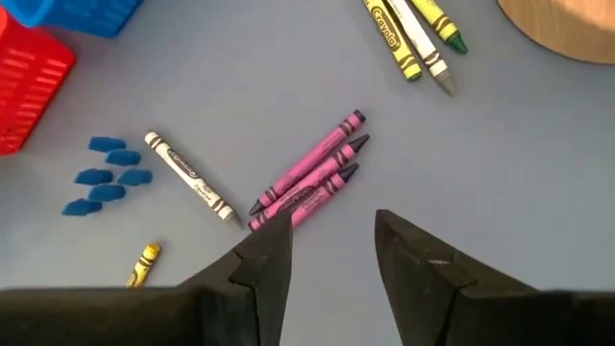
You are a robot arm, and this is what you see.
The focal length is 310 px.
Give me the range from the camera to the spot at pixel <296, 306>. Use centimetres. approximately 19.4 centimetres
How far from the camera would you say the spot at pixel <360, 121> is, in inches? approximately 7.2 inches
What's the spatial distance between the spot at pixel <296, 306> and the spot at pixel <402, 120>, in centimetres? approximately 12.9 centimetres
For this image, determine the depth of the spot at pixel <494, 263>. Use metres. approximately 0.171 metres
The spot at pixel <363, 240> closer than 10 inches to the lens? yep
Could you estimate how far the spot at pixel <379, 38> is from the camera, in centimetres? approximately 18.3 centimetres
